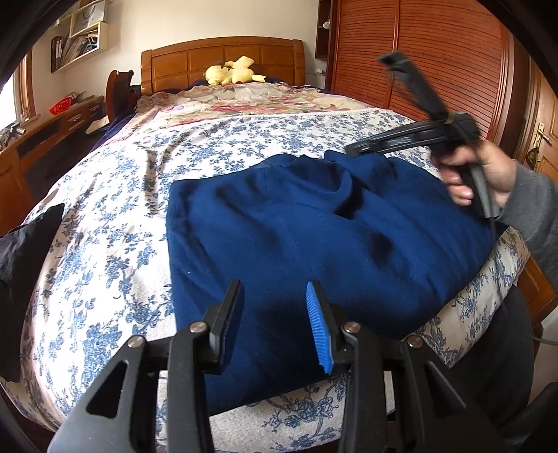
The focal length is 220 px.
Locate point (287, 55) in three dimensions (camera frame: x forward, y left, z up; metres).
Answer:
(1.478, -0.096, 1.621)

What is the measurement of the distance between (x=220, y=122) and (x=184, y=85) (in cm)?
125.9

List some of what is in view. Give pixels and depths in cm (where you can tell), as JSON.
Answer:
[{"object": "large dark-blue knit garment", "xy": [314, 230], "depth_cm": 20.6}, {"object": "wooden headboard", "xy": [223, 55], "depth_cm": 131.9}, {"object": "slatted wardrobe", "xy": [436, 59]}, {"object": "crumpled black cloth", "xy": [21, 251]}]

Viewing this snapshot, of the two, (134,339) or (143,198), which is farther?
(143,198)

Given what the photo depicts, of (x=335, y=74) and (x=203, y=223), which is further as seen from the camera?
(x=335, y=74)

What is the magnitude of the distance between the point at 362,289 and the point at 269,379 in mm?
99

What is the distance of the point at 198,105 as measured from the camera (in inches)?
39.01

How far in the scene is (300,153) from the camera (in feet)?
1.534

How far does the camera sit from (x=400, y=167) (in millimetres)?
385

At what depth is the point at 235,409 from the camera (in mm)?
109

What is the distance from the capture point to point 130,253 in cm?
22.5

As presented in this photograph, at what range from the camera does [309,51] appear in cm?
154.8

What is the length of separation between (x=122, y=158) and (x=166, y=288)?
0.492 meters

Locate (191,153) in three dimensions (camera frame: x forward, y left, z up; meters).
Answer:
(0.468, 0.208, 0.191)

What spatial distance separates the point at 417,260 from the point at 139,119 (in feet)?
4.033

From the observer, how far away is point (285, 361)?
110 millimetres

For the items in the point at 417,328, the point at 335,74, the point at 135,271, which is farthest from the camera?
the point at 335,74

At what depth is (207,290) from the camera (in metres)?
0.144
